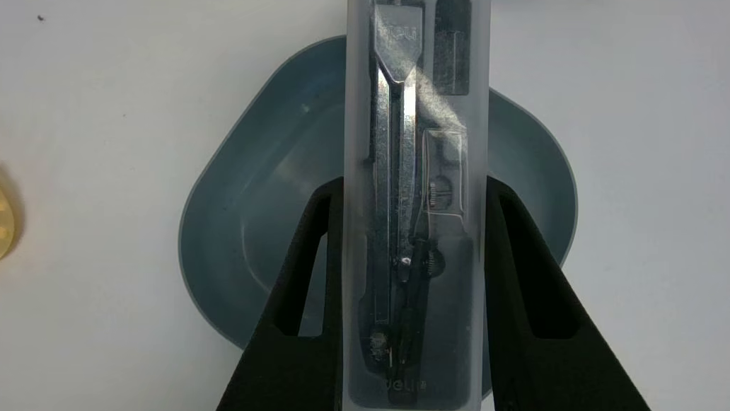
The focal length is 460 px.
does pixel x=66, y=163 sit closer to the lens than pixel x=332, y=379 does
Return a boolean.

false

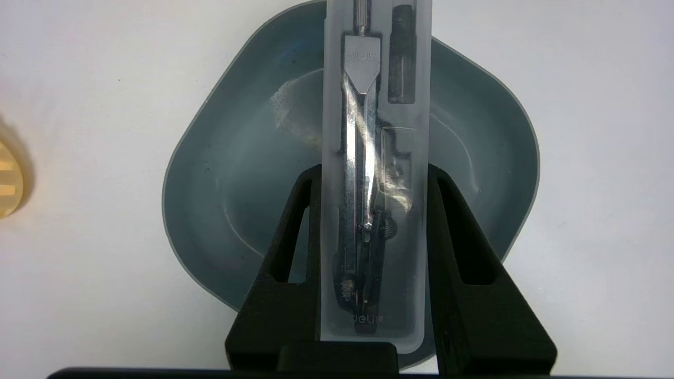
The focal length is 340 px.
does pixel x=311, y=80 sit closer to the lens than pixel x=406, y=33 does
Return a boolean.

false

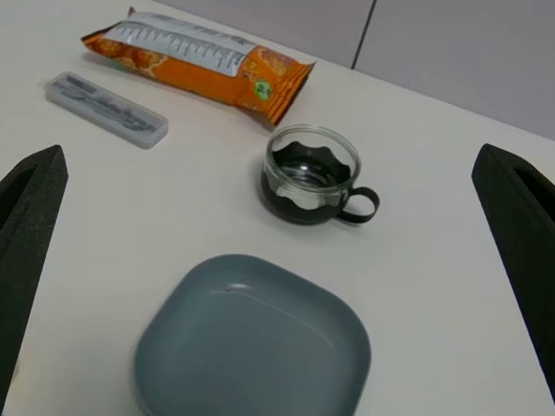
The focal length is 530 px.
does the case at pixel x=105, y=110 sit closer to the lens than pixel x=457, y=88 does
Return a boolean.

true

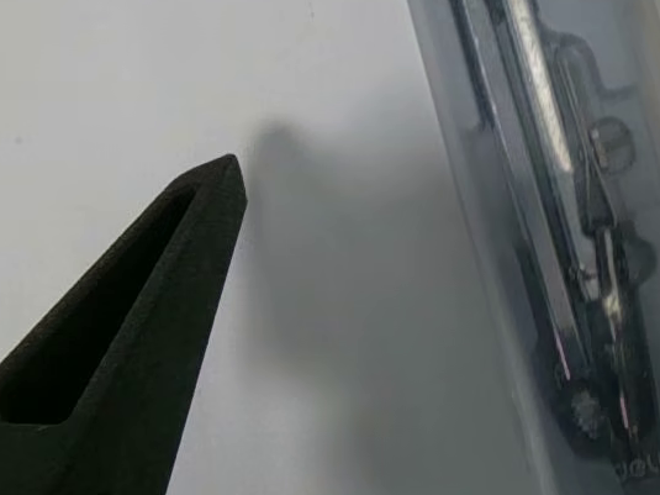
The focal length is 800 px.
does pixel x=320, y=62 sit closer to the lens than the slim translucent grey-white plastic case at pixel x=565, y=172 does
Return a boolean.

false

